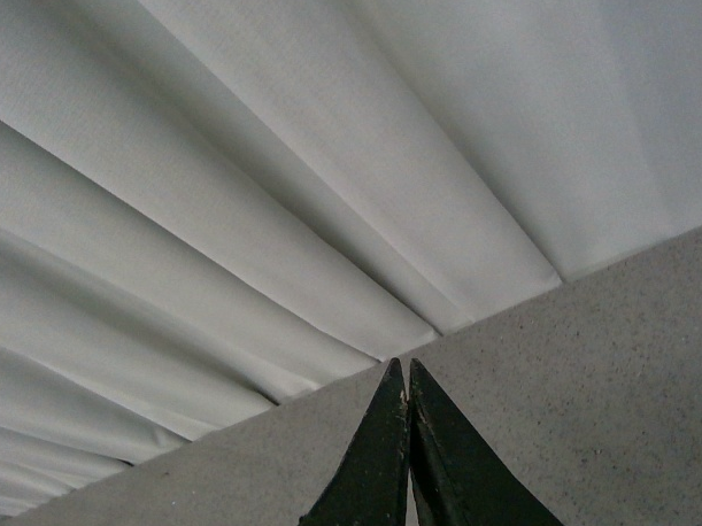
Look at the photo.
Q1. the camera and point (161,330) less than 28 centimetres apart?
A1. no

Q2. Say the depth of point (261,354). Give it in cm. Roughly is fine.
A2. approx. 52 centimetres

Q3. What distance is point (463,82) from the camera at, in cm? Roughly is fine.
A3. approx. 32 centimetres

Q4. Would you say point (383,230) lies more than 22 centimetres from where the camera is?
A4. yes

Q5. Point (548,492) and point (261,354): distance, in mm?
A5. approx. 319 millimetres

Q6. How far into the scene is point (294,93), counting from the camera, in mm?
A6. approx. 281 millimetres

